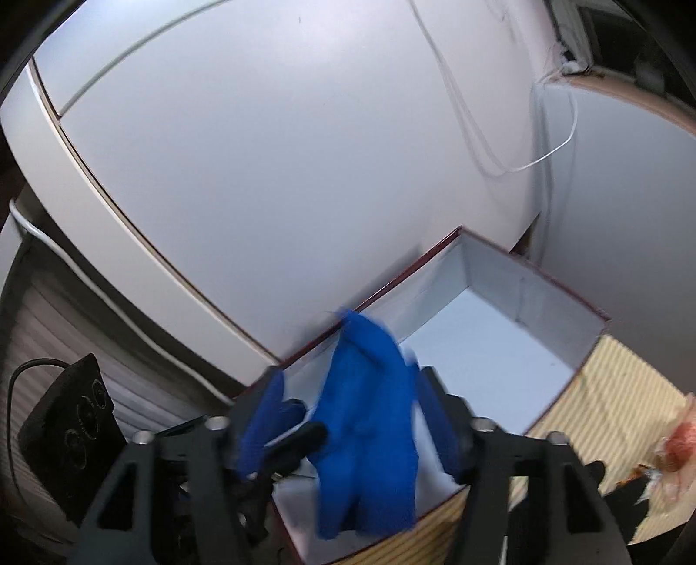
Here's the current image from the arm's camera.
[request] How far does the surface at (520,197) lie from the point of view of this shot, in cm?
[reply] 41.3 cm
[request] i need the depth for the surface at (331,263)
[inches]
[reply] 10.1 in
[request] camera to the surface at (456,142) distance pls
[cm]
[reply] 26.3 cm
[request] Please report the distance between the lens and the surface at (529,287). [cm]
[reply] 21.5 cm
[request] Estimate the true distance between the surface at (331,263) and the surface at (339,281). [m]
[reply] 0.024 m
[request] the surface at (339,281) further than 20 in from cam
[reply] no
